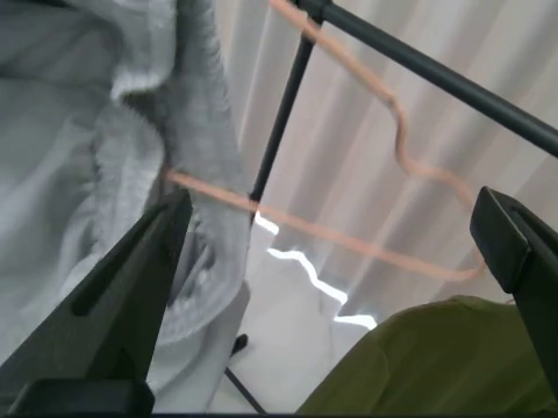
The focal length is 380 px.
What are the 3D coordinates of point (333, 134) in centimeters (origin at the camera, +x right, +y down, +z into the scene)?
(19.2, -26.6, 131.6)

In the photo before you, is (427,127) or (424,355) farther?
(427,127)

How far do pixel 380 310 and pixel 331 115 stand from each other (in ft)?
2.503

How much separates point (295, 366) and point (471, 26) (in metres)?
1.164

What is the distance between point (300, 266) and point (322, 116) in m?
0.665

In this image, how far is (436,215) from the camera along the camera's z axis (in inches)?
45.32

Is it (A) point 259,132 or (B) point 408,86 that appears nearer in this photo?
(B) point 408,86

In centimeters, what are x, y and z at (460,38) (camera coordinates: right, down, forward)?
(47.4, -44.4, 94.0)

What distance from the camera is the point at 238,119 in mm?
1555

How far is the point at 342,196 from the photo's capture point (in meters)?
1.392

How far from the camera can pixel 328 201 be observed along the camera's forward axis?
1.453 m

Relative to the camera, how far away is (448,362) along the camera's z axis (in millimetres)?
521

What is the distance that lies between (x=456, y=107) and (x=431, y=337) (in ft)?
2.394

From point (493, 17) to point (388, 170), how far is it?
508 millimetres

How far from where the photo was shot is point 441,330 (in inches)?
19.24

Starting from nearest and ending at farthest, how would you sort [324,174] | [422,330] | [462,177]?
[422,330], [462,177], [324,174]

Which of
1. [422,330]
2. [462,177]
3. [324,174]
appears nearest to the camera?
[422,330]

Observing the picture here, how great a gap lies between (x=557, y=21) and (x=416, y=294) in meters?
0.887

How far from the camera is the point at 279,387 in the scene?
123.0cm

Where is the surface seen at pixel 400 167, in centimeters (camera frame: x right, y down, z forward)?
(39.1, -13.4, 118.5)

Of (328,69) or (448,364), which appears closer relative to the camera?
(448,364)

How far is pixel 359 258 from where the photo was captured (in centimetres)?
142.3

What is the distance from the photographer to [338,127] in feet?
4.247
